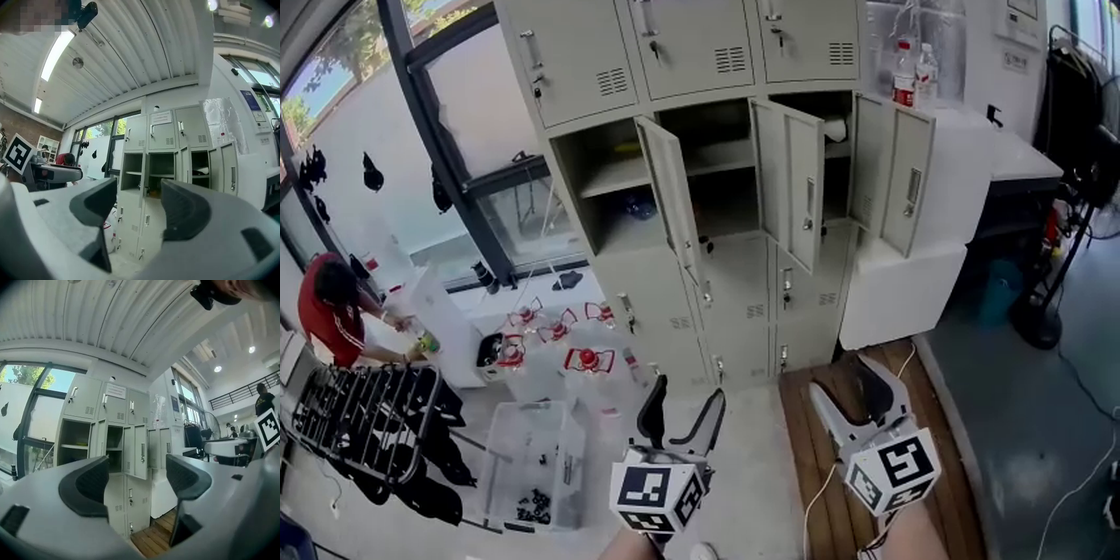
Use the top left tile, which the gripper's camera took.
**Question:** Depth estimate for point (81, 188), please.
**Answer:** 5.5 centimeters.

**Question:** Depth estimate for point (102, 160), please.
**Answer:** 208.3 centimeters.

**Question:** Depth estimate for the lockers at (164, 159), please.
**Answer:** 110.8 centimeters.

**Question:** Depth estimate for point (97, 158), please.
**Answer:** 218.6 centimeters.

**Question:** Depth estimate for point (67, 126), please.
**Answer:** 320.8 centimeters.

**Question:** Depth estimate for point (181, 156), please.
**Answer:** 55.2 centimeters.

